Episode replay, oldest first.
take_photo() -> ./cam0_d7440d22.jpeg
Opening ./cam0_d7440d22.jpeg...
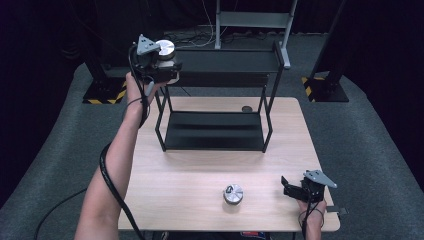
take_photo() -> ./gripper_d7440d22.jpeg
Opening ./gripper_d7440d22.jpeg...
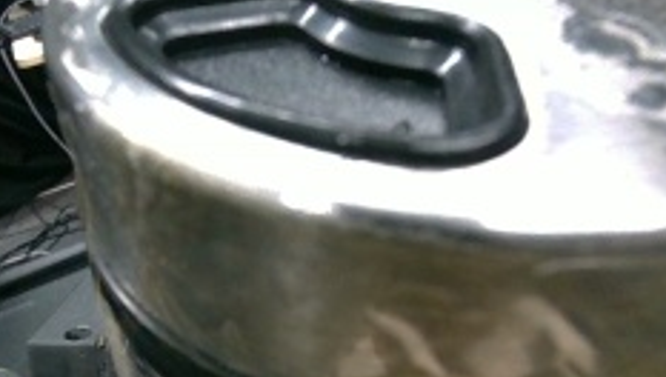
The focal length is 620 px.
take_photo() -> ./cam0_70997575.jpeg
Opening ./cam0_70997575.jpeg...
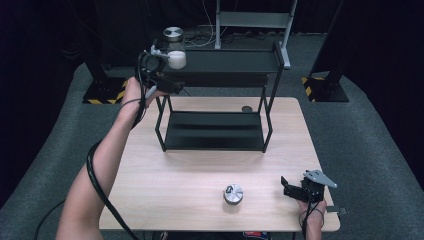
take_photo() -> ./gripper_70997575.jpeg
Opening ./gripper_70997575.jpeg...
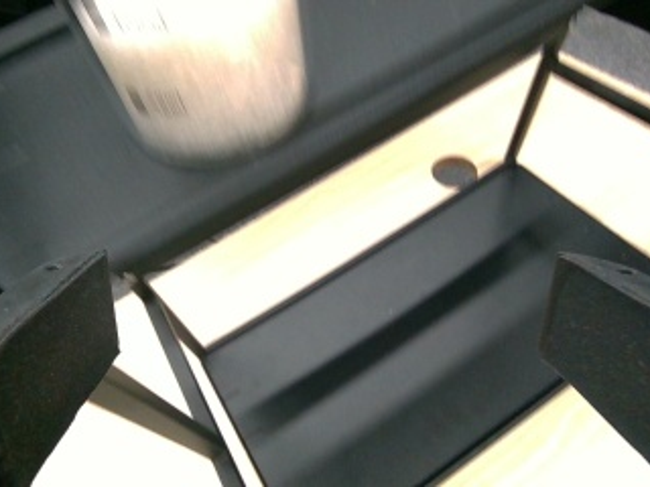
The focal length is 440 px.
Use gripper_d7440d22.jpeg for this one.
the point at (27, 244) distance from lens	1.89 meters
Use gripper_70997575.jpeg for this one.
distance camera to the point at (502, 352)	0.41 meters
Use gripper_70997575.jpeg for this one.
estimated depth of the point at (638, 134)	0.55 meters
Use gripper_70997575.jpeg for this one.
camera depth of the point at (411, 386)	0.40 meters
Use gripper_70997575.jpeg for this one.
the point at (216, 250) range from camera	0.50 meters
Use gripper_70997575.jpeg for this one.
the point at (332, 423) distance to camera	0.39 meters
